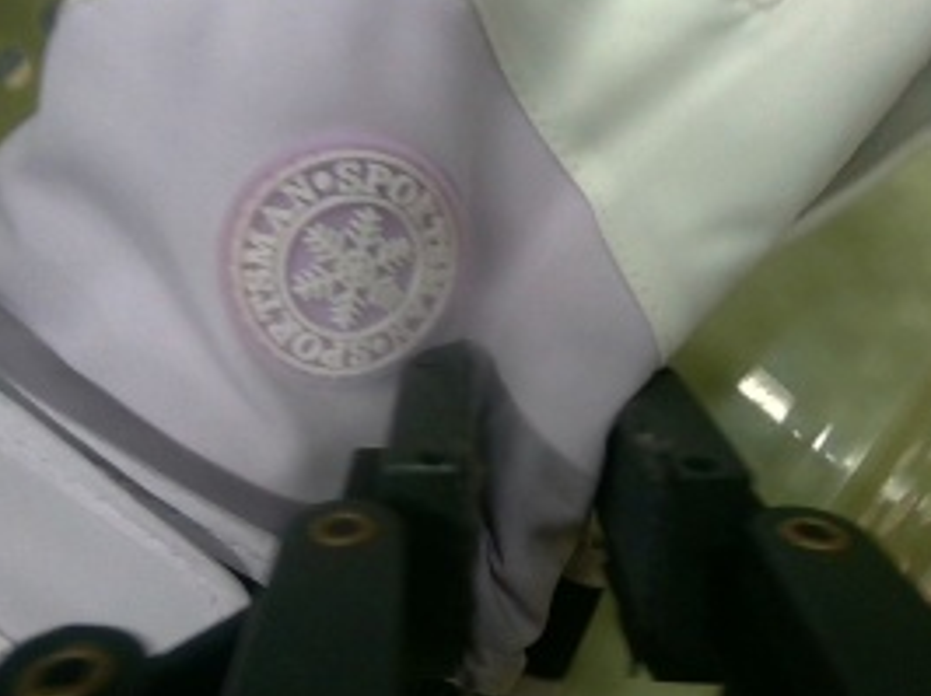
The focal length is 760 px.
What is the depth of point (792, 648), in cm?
6.1
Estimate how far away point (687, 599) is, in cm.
7.6
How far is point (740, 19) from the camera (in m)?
0.089
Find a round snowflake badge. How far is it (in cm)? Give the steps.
Position in the image: (348, 225)
Edges: (229, 262), (456, 262)
Span in the image = 456 − 229 = 227 px
True span ≈ 2.8 cm
Depth = focal length × true span ÷ span in the image = 760 × 2.8 ÷ 227 = 9.4 cm
